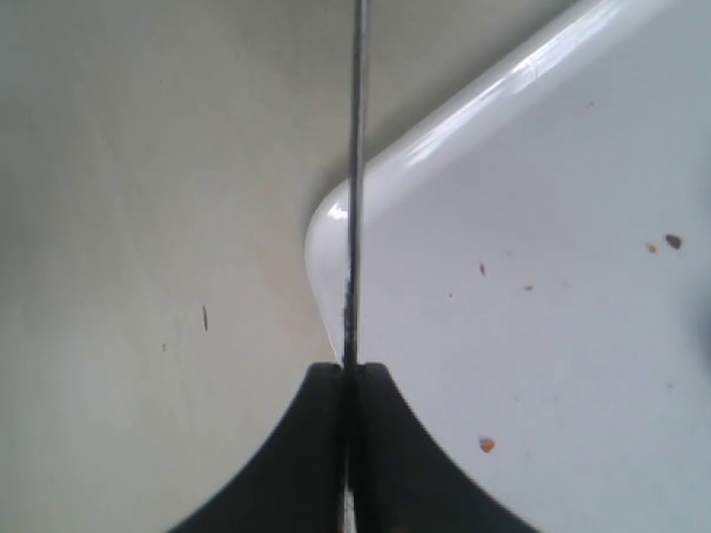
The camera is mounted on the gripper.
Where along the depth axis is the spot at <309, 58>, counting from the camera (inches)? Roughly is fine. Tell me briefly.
About 12 inches from the camera.
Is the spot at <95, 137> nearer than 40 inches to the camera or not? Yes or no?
Yes
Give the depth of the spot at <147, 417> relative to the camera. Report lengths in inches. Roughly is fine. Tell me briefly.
Depth: 12 inches.
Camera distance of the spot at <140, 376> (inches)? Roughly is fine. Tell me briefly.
13 inches from the camera.
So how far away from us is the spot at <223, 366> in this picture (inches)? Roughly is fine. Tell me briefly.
11 inches from the camera.
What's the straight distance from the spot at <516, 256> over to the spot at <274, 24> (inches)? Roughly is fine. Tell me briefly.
Straight line: 8 inches.
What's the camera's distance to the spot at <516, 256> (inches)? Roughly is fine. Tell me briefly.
Looks like 8 inches.
